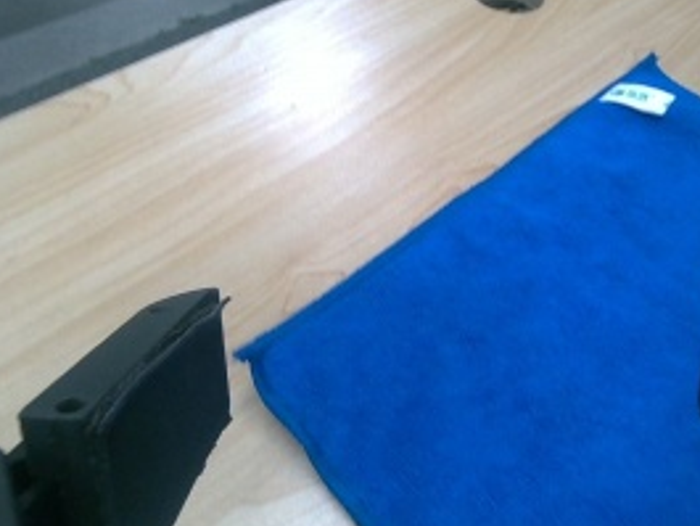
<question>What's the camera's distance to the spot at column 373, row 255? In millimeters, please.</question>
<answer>Around 252 mm</answer>
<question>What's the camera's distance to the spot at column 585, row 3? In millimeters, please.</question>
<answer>Around 375 mm</answer>
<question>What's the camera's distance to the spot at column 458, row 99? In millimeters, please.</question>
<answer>Around 316 mm</answer>
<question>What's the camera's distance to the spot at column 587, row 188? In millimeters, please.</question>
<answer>Around 269 mm</answer>
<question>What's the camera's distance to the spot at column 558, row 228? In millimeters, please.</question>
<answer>Around 256 mm</answer>
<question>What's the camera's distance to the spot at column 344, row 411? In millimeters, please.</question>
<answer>Around 208 mm</answer>
